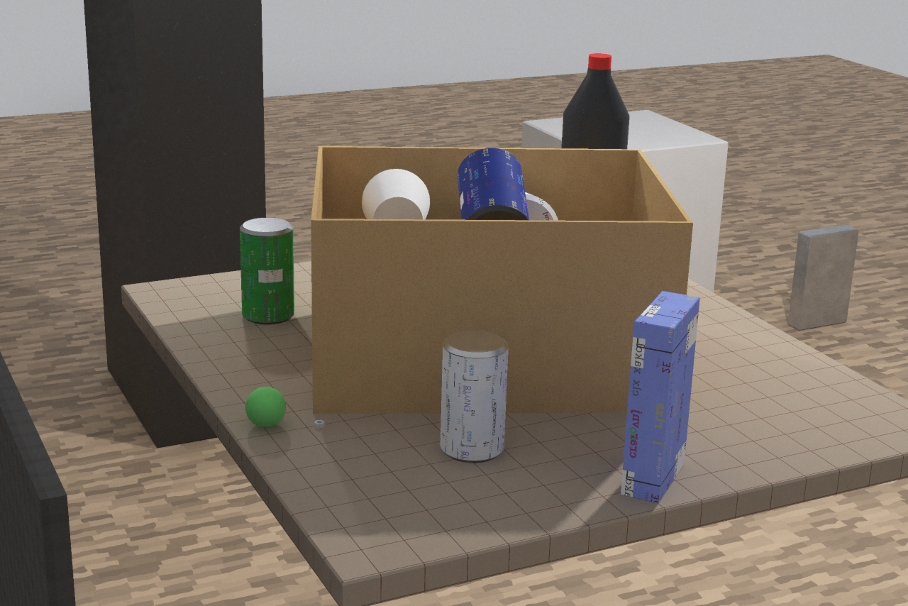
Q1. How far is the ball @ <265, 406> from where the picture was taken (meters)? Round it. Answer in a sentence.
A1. Measured from the camera, the ball @ <265, 406> is 1.5 m away.

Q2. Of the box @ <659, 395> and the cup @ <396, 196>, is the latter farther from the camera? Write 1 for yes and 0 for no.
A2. 1

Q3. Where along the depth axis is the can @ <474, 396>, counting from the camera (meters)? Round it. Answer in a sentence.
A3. The distance between the camera and the can @ <474, 396> comes out to 1.4 m.

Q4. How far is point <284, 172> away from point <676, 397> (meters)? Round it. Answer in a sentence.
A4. The distance of point <284, 172> from point <676, 397> is about 4.0 m.

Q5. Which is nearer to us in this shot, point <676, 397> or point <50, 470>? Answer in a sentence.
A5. Comparing how far point <676, 397> and point <50, 470> are from the camera, the nearer is point <50, 470>.

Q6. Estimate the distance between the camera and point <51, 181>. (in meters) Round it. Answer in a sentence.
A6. Along the camera's viewing axis, point <51, 181> is 5.0 m out.

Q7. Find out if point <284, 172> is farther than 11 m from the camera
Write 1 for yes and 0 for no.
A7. 0

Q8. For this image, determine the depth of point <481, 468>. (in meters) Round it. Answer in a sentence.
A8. In camera coordinates, point <481, 468> has a depth of 1.4 m.

